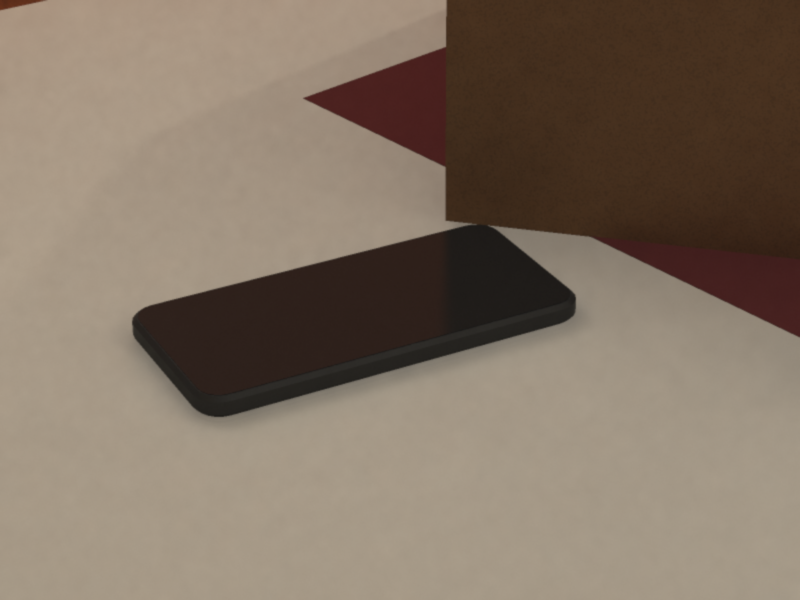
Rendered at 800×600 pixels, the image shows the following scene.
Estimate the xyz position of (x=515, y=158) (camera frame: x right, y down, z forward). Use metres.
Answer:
(0.043, -0.053, 0.834)

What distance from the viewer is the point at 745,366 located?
759mm

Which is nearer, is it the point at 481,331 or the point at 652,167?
the point at 481,331

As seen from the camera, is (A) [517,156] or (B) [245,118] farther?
(B) [245,118]

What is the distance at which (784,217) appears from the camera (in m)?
0.82

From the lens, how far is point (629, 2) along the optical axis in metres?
0.79

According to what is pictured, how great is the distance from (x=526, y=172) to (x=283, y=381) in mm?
150

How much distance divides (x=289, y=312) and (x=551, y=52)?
0.14 meters

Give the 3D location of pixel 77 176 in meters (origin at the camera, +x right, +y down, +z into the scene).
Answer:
(-0.128, -0.049, 0.889)

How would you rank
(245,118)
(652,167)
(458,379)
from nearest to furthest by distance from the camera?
(458,379) → (652,167) → (245,118)

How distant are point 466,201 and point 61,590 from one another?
0.26 meters

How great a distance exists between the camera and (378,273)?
2.628 ft

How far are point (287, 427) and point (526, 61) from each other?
0.17 meters

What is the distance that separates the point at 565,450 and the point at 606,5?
174 millimetres

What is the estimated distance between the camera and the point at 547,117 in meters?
0.82

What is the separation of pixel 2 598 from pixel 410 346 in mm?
176

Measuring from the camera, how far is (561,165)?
2.726 ft

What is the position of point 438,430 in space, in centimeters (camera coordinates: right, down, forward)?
(1.2, 4.2, 72.6)

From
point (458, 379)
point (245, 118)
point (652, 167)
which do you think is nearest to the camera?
point (458, 379)

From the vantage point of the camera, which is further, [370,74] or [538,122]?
[370,74]

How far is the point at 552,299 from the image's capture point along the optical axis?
784 millimetres

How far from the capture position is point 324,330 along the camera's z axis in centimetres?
76.6

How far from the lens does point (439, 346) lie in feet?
2.50
